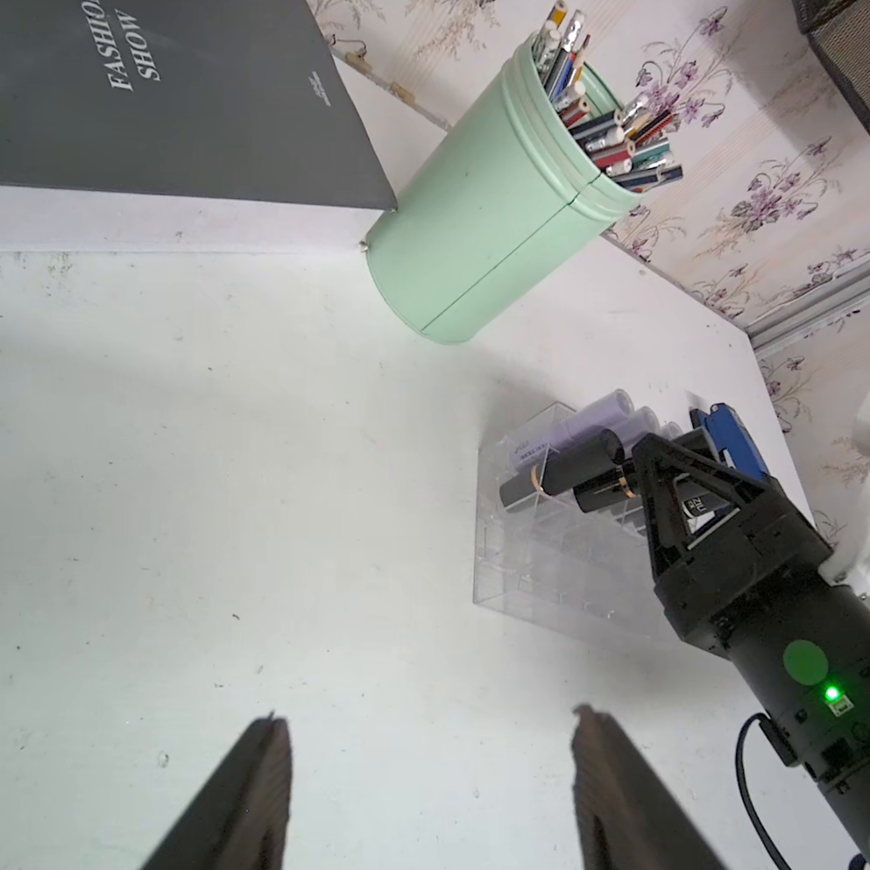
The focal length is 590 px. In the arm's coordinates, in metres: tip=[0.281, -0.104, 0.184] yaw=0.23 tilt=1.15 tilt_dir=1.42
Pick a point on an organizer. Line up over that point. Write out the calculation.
Organizer: at (555, 584)
Going straight down, the gripper lands at: (125, 767)
Gap right in the image ≈ 0.236 m
Gap up in the image ≈ 0.100 m
Image right, in the arm's axes = (cos(yaw), sin(yaw)) = (cos(0.23), sin(0.23)) = (0.974, 0.228)
Image up, in the arm's axes = (-sin(yaw), cos(yaw)) = (-0.228, 0.974)
Move = gap right × image right + gap up × image up = 0.236 × (0.974, 0.228) + 0.100 × (-0.228, 0.974) = (0.207, 0.151) m
New position = tip + move = (0.281, -0.104) + (0.207, 0.151) = (0.488, 0.047) m
Length of the move = √(0.207² + 0.151²) = 0.256 m
Already lined up (within 0.02 m)? 0.256 ≥ 0.02, so no
